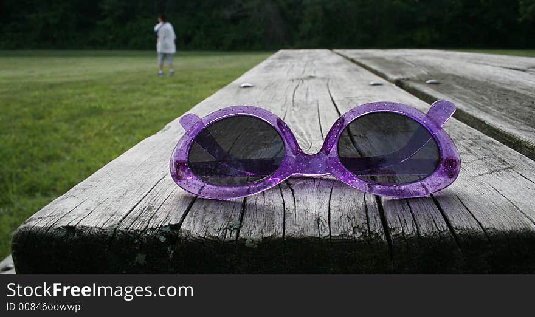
In this image, the depth of the purple sunglasses @ <342, 156> is roughly 0.31 meters.
The z-distance from the camera to the sunglasses lens @ <388, 148> is 0.32 meters.
From where the picture was taken, the nose bridge of sunglasses @ <310, 164> is about 0.30 meters away.
Relative to the camera, the spot at pixel <408, 164> sits at a depth of 0.30 meters.
